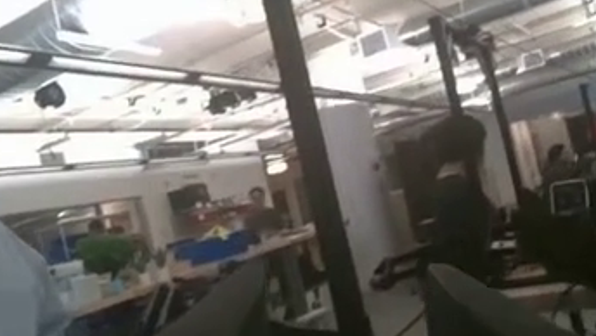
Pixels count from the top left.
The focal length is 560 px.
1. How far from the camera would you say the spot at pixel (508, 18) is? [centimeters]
420.3
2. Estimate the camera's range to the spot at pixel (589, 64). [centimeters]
419.1
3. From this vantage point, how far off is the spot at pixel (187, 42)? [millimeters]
3848
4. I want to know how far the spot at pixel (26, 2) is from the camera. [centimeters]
275.7
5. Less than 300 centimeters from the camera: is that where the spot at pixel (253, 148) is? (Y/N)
N
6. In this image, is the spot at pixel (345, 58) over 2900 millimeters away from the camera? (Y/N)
Y
